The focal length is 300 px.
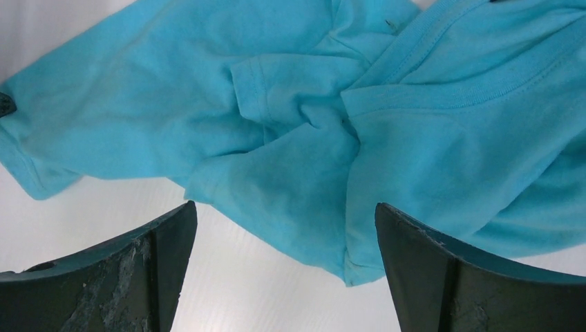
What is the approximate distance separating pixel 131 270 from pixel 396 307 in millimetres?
99

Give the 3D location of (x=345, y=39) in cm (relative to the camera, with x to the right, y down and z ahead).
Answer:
(3.3, -8.2, 19.0)

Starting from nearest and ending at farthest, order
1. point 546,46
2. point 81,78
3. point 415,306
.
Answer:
point 415,306, point 546,46, point 81,78

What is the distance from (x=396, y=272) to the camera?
0.120m

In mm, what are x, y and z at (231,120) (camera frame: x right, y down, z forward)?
(-42, -33, 205)

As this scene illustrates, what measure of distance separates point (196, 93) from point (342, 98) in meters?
0.103

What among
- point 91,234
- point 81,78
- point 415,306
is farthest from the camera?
point 91,234

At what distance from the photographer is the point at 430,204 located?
17.7cm

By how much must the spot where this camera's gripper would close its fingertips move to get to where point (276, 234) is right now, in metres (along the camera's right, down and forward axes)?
(-0.008, 0.026, 0.063)

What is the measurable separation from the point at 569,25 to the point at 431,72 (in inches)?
2.81

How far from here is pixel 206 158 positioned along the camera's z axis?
200 millimetres

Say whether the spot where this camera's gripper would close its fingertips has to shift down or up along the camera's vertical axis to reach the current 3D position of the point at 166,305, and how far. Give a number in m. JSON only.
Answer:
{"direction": "down", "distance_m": 0.031}

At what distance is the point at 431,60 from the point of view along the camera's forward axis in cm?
17.8

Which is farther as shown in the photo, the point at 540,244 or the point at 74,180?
the point at 74,180

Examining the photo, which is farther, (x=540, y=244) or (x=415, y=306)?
(x=540, y=244)

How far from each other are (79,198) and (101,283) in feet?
0.721

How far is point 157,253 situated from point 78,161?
0.157m

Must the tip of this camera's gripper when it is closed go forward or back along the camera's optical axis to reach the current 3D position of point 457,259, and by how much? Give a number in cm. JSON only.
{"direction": "back", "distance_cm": 6.8}

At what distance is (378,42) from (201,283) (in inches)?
8.90

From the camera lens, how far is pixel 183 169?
20.5cm

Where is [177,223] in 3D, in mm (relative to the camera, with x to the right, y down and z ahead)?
(-47, 23, 122)

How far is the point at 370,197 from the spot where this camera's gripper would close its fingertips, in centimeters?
6.0

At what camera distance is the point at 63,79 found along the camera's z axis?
23.1 cm

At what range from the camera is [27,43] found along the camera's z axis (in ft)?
0.762

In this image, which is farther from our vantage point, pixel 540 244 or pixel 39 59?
pixel 39 59

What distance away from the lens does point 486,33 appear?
0.170 meters

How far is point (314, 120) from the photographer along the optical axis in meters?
0.187
